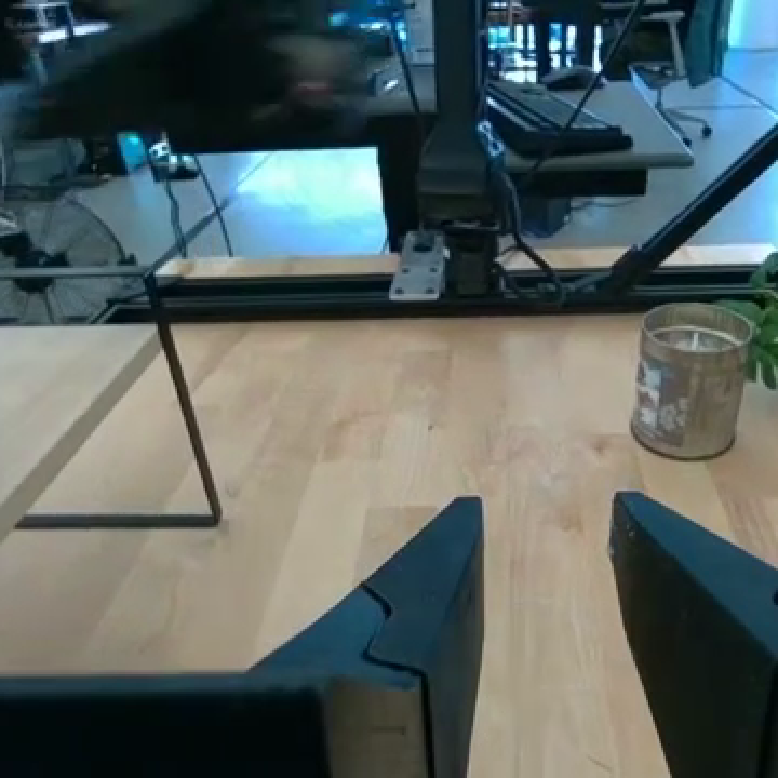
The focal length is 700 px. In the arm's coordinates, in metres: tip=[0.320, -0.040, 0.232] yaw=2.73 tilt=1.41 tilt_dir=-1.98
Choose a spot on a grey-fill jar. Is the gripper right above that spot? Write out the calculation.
Grey-fill jar: pixel (688, 383)
Where the gripper would land: below the picture
Error right in the picture ~ 0.130 m
Error up in the picture ~ 0.330 m
Picture right, in the arm's axes = (cos(yaw), sin(yaw)) = (cos(2.73), sin(2.73)) = (-0.916, 0.400)
Picture up, in the arm's axes = (-sin(yaw), cos(yaw)) = (-0.400, -0.916)
Move = error right * picture right + error up * picture up = 0.130 * (-0.916, 0.400) + 0.330 * (-0.400, -0.916) = (-0.251, -0.250) m
New position = tip + move = (0.320, -0.040) + (-0.251, -0.250) = (0.069, -0.290) m
Distance to move = sqrt((-0.251)**2 + (-0.250)**2) = 0.354 m
Lined up (within 0.02 m)? 0.354 >= 0.02, so no
